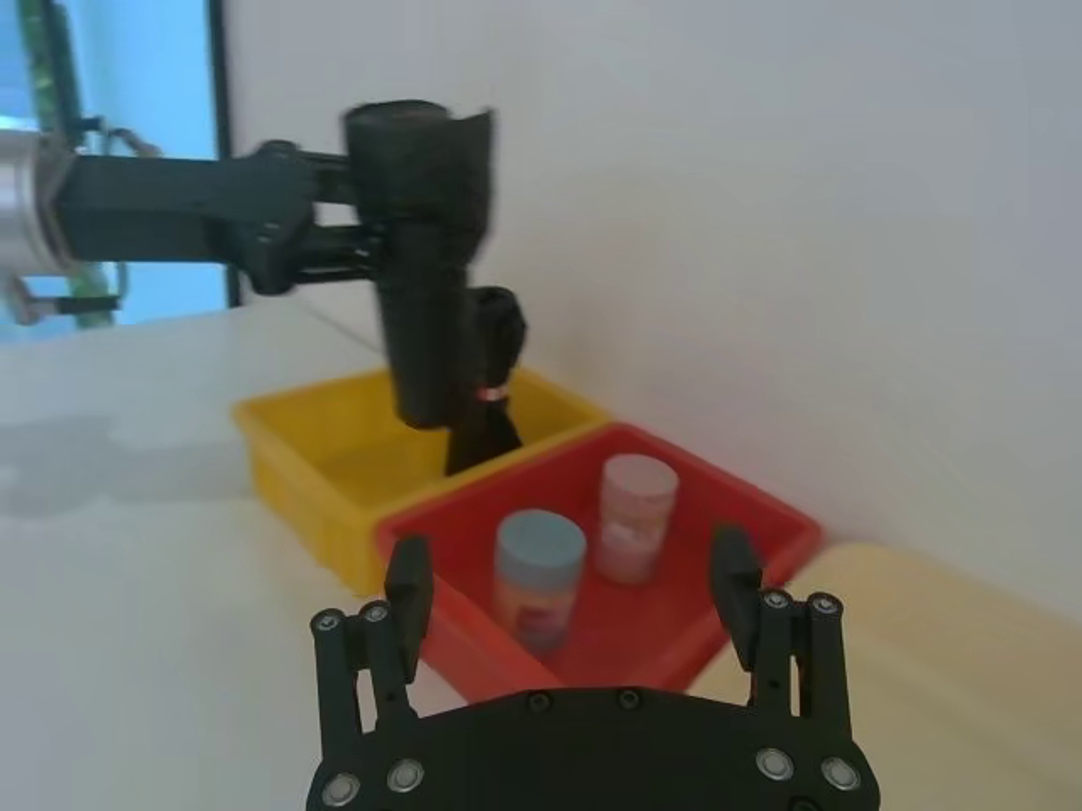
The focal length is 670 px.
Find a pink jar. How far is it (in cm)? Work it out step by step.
Position in the image: (639, 485)
Edges: (628, 584), (643, 454)
Size in the image = sqrt((643 - 628)**2 + (584 - 454)**2) = 131 px
True size ~ 8.9 cm
Distance = focal length * true size / size in the image = 670 * 8.9 / 131 = 45.5 cm
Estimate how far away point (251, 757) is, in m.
0.328
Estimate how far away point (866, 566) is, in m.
0.413
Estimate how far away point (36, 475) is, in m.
0.486
